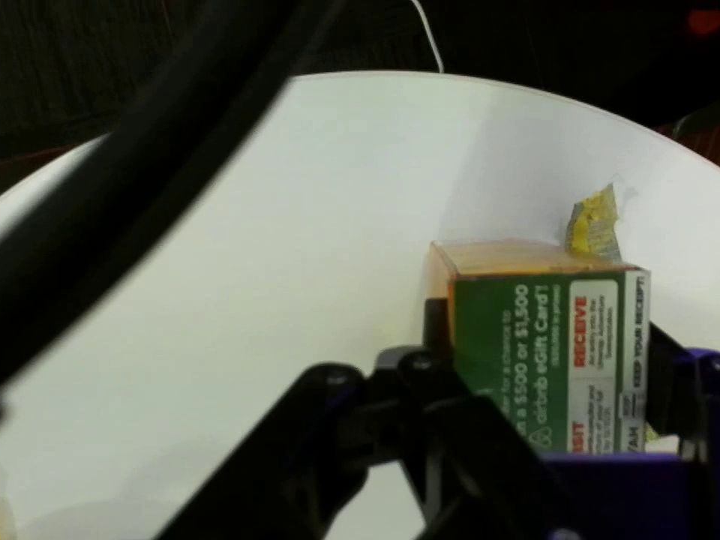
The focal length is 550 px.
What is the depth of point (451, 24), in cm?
99.4
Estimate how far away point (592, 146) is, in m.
0.26
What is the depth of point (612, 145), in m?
0.26
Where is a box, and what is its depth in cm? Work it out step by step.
Position in the image: (549, 319)
Edge pixels: (452, 343), (646, 351)
Span in the image = sqrt((646 - 452)^2 + (351 - 343)^2) = 194 px
True span: about 4.9 cm
Distance = focal length * true span / span in the image = 550 * 4.9 / 194 = 13.9 cm
